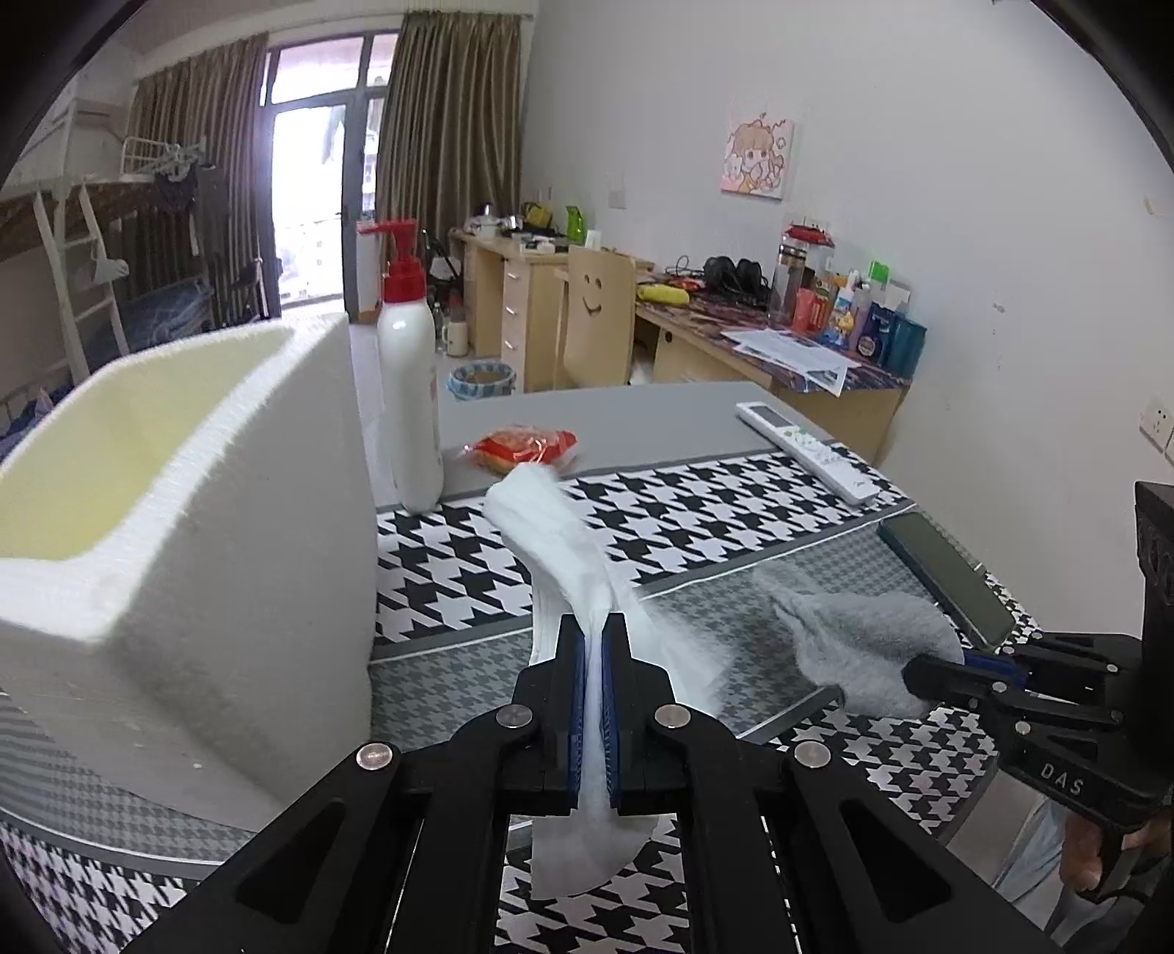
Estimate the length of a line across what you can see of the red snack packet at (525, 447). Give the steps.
Actual size ≈ 8.8 cm
Endpoints: (470, 459), (575, 438)
Size in the image = √((575 − 470)² + (459 − 438)²) = 107 px
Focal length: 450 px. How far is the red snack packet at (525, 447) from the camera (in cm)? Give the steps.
Depth = focal length × actual size ÷ size in the image = 450 × 8.8 ÷ 107 = 37.0 cm
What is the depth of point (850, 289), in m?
0.919
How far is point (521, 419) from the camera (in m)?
0.435
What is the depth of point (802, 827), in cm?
5.1
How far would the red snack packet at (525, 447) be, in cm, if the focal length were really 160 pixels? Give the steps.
Depth = focal length × actual size ÷ size in the image = 160 × 8.8 ÷ 107 = 13.2 cm
